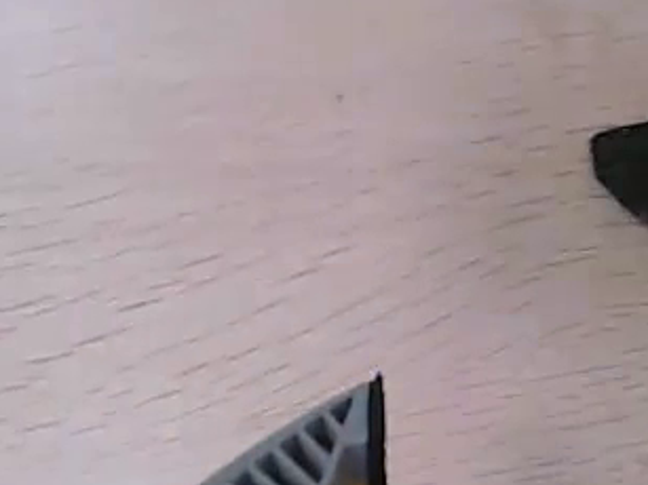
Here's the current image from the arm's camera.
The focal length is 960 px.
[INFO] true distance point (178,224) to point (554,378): 6.5 centimetres.
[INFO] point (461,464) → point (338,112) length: 6.0 centimetres.
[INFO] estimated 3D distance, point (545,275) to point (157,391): 6.6 centimetres.
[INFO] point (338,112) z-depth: 15.2 centimetres.
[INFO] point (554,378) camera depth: 15.1 centimetres.
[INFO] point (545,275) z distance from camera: 15.0 centimetres.
